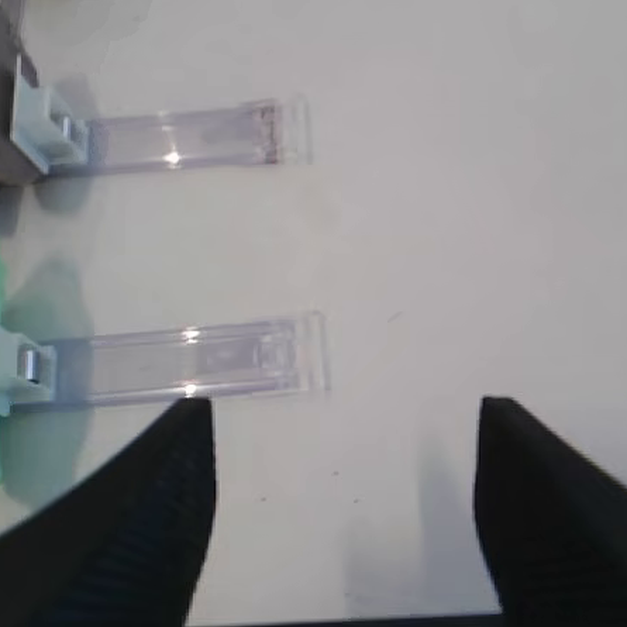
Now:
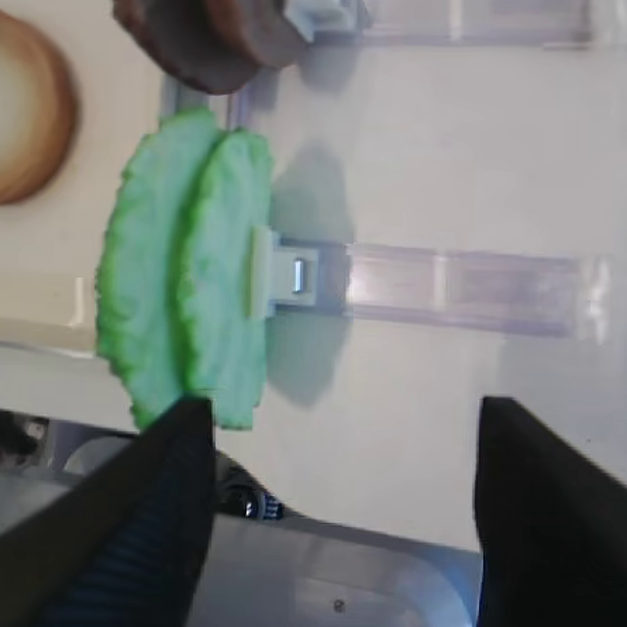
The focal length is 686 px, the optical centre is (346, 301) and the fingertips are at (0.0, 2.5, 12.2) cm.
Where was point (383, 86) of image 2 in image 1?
[116, 205]
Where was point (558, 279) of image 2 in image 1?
[278, 340]
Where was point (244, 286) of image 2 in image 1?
out of view
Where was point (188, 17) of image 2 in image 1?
out of view
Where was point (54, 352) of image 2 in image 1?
out of view
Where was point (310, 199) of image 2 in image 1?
[49, 306]
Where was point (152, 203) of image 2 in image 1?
out of view
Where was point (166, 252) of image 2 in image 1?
out of view
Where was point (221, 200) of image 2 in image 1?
out of view
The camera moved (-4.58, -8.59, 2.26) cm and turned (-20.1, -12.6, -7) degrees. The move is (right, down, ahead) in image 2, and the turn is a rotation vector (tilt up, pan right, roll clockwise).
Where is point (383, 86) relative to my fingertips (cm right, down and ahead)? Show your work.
In image 1: (116, 205)
Lens distortion: small
With the camera's turn undone = (116, 205) rotated by (20.1, 12.6, 7) degrees = (288, -75)
Parallax in y = -75 - 86 = -161 px
Pixels from centre = -75 - 301 = -376 px
Depth = (focal length × move down - pixels from centre × move ahead) / parallax = (686 × (-8.59) - (-376) × 2.26) / (-161) = (-5892.74 - (-849.76)) / (-161) = -5042.98 / (-161) = 31.3 cm
Right of the camera = (x - centre x) × depth / focal length = (383 - 346) × 31.3 / 686 = 1.7 cm
Down from the camera = (y - centre y) × depth / focal length = (86 - 301) × 31.3 / 686 = -9.8 cm
Offset = (right, down, depth) - fingertips = (1.7, -9.8, 31.3) - (0.0, 2.5, 12.2) = (1.7, -12.3, 19.1) cm
Would the fingertips close on that exact spot? no
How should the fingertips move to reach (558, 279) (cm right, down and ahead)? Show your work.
In image 1: (278, 340)
Lens distortion: small
With the camera's turn undone = (278, 340) rotated by (20.1, 12.6, 7) degrees = (442, 93)
Parallax in y = 93 - 279 = -186 px
Pixels from centre = 93 - 301 = -208 px
Depth = (focal length × move down - pixels from centre × move ahead) / parallax = (686 × (-8.59) - (-208) × 2.26) / (-186) = (-5892.74 - (-470.08)) / (-186) = -5422.66 / (-186) = 29.2 cm
Right of the camera = (x - centre x) × depth / focal length = (558 - 346) × 29.2 / 686 = 9.0 cm
Down from the camera = (y - centre y) × depth / focal length = (279 - 301) × 29.2 / 686 = -0.9 cm
Offset = (right, down, depth) - fingertips = (9.0, -0.9, 29.2) - (0.0, 2.5, 12.2) = (9.0, -3.4, 17.0) cm
Would the fingertips close on that exact spot? no
